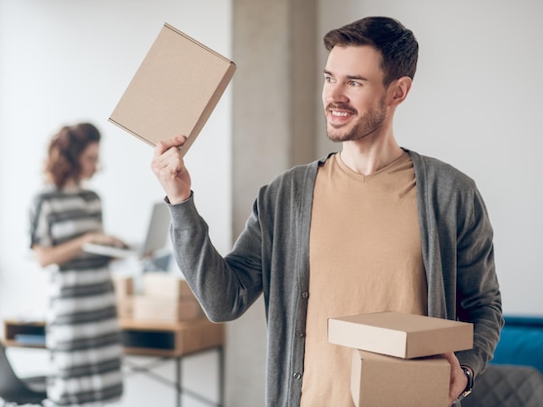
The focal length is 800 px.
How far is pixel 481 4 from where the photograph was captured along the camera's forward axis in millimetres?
3699

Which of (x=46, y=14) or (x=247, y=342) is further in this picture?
(x=46, y=14)

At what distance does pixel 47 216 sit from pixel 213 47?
1353 mm

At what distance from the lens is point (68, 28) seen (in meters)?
4.67

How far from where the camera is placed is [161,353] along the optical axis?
12.8 ft

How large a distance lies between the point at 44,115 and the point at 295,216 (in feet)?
11.1

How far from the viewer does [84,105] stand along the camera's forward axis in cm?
462

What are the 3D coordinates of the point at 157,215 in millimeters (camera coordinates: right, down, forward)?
(-544, 56, 3822)

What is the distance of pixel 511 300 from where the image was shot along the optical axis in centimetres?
365

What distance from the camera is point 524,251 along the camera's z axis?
362 cm

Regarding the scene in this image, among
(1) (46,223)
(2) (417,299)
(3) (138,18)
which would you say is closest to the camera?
(2) (417,299)

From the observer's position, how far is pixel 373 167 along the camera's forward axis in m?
1.71

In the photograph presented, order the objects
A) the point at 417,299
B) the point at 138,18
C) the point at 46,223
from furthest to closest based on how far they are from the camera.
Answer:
1. the point at 138,18
2. the point at 46,223
3. the point at 417,299

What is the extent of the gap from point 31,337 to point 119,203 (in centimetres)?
90

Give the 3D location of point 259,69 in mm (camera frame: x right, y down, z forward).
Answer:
(-59, -649, 3877)

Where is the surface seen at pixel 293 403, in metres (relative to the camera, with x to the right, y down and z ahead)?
(0.04, 0.41, 1.62)

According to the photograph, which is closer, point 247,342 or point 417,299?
point 417,299

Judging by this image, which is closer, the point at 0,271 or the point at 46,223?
the point at 46,223

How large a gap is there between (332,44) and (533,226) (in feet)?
7.33

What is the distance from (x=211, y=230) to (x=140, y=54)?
1.09 m

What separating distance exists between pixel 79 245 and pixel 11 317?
92 cm

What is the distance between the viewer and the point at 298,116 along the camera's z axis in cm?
387

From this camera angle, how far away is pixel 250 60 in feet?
12.8
